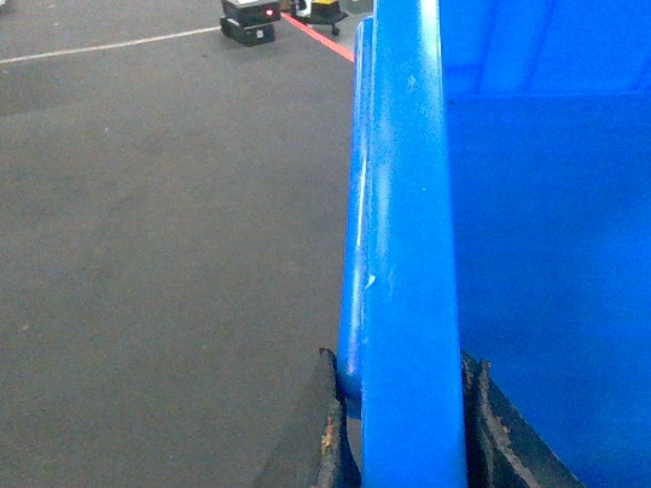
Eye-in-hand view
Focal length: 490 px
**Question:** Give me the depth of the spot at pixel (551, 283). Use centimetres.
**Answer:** About 24.6 centimetres.

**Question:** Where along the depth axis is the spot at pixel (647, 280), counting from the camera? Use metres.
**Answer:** About 0.241 metres.

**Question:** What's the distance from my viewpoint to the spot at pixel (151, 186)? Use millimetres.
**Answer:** About 709 millimetres.

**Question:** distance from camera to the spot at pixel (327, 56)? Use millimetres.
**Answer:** About 1083 millimetres.

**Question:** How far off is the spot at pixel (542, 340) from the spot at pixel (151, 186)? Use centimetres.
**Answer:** About 60.6 centimetres.

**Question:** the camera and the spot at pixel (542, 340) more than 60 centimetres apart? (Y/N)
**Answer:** N.

